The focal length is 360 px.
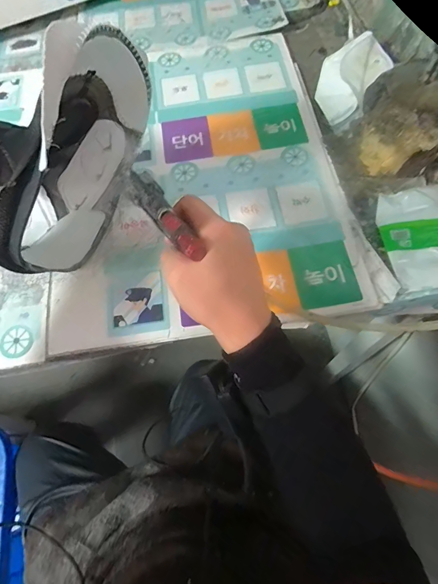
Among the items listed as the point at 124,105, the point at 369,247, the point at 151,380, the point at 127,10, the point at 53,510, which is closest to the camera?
the point at 124,105

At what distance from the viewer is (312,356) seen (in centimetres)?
119.3

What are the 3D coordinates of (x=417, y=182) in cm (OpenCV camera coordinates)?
(26.8, -14.8, 48.3)

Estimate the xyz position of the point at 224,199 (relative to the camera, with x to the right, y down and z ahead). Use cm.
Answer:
(0.7, -13.0, 50.0)

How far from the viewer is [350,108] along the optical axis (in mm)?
532

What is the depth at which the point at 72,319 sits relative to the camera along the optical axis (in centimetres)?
43.3

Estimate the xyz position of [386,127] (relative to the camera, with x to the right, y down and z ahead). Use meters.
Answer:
(0.198, -0.194, 0.422)

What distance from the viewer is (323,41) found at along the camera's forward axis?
0.64 meters

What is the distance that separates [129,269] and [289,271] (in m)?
0.20

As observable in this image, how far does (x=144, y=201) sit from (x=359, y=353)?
62.5 cm

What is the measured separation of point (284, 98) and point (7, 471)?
87.0 cm

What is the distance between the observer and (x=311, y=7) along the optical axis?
0.68 metres

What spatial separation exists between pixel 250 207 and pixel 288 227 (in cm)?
6.0

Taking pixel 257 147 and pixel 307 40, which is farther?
pixel 307 40

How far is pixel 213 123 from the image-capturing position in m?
0.56

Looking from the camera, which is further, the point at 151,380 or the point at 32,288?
the point at 151,380

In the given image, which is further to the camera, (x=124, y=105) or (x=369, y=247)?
(x=369, y=247)

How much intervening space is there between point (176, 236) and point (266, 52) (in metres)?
0.51

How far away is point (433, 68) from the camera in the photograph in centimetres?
38.7

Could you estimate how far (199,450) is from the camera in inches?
24.97

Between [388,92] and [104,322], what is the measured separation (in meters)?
0.42

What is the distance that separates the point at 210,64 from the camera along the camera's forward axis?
0.62 meters

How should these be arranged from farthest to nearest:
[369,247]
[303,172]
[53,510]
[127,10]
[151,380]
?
[151,380]
[127,10]
[53,510]
[303,172]
[369,247]
